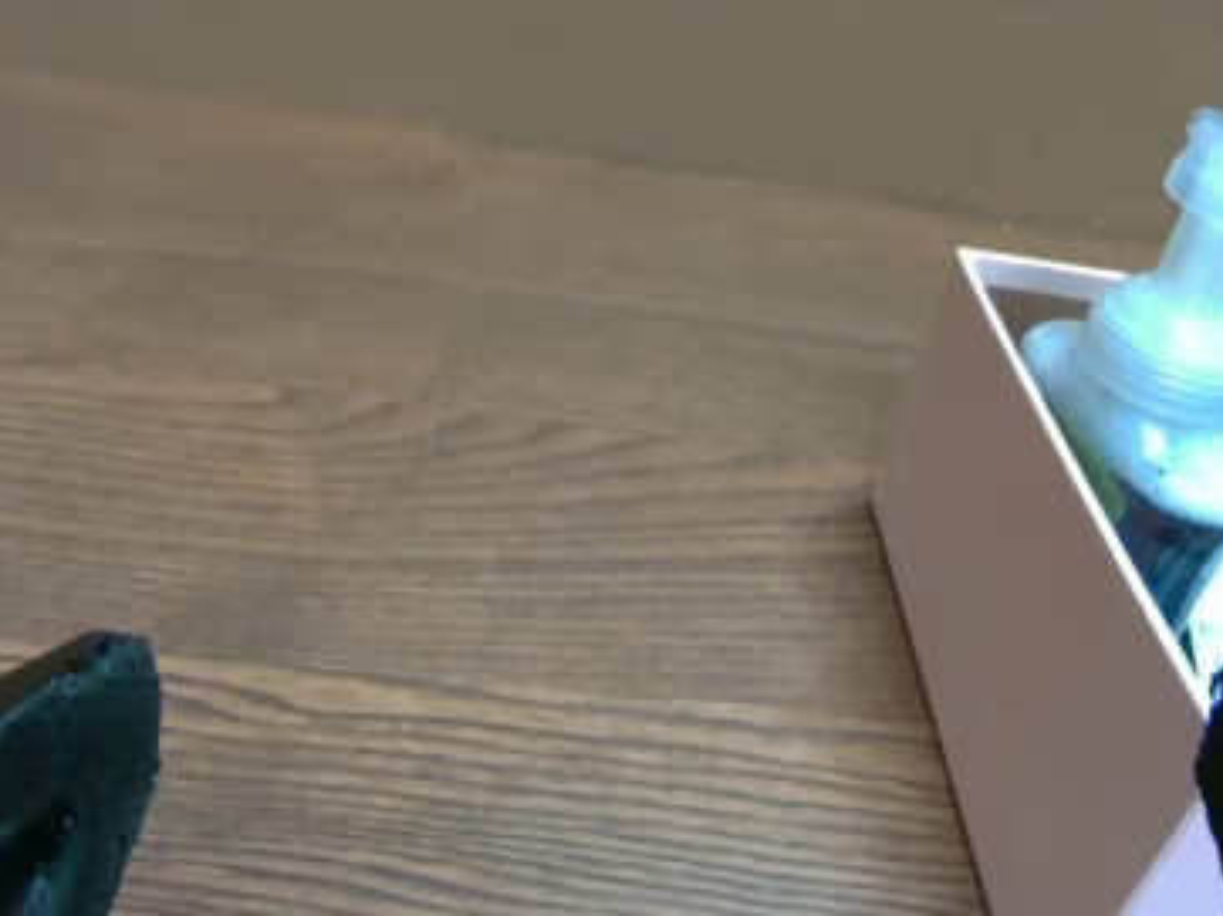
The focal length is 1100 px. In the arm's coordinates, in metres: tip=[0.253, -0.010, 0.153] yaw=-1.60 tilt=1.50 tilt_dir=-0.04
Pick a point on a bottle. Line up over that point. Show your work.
Bottle: pixel (1180, 359)
Going straight down, the gripper lands: below the image
Error right in the image ≈ 0.135 m
Error up in the image ≈ 0.161 m
Image right, in the arm's axes = (cos(yaw), sin(yaw)) = (cos(-1.60), sin(-1.60)) = (-0.029, -1.000)
Image up, in the arm's axes = (-sin(yaw), cos(yaw)) = (1.000, -0.029)
Move = error right * image right + error up * image up = 0.135 * (-0.029, -1.000) + 0.161 * (1.000, -0.029) = (0.157, -0.140) m
Goal = tip + move = (0.253, -0.010) + (0.157, -0.140) = (0.410, -0.150) m
Distance to move = sqrt(0.157^2 + (-0.140)^2) = 0.210 m
Already lined up (within 0.02 m)? 0.210 >= 0.02, so no
